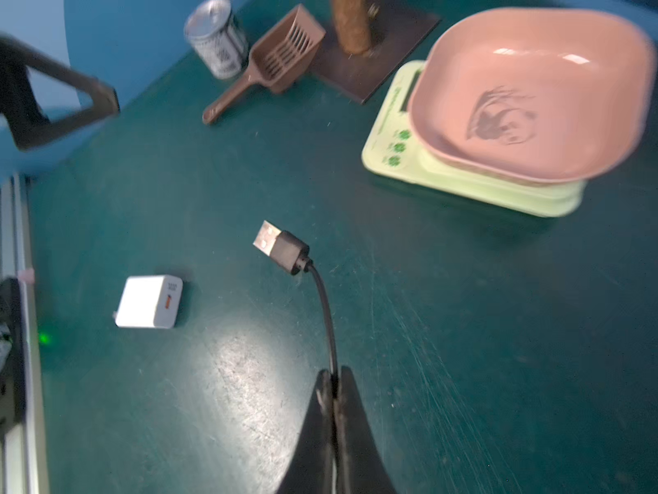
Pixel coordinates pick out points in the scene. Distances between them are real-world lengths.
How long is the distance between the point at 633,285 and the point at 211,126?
0.484 metres

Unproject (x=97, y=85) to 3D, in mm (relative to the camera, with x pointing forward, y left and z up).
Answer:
(168, 145, 94)

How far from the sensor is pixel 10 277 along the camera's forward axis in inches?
15.52

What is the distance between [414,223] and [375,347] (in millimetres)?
114

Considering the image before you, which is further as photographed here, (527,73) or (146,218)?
(146,218)

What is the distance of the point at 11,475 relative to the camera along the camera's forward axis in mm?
314

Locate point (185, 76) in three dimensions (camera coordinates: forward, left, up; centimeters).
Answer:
(46.2, 24.8, 27.5)

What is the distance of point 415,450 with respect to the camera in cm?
21.5

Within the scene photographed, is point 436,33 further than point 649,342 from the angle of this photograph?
Yes

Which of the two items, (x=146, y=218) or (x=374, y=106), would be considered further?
(x=146, y=218)

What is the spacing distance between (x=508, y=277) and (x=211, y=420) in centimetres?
29.2

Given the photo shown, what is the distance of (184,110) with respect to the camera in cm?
43.1

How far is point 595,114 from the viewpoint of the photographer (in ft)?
0.676

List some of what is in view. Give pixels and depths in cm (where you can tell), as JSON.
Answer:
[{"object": "USB plug", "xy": [279, 246]}, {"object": "white charger", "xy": [149, 301], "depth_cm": 29.5}, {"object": "black cable", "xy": [329, 325]}, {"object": "pink dish", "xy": [532, 94], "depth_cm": 23.3}, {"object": "electronic scale", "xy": [382, 145], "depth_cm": 28.6}]

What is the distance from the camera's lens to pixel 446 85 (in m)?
0.254

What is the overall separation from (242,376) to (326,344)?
89 millimetres

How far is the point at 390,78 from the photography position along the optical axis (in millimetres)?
332

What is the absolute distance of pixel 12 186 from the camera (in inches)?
19.44
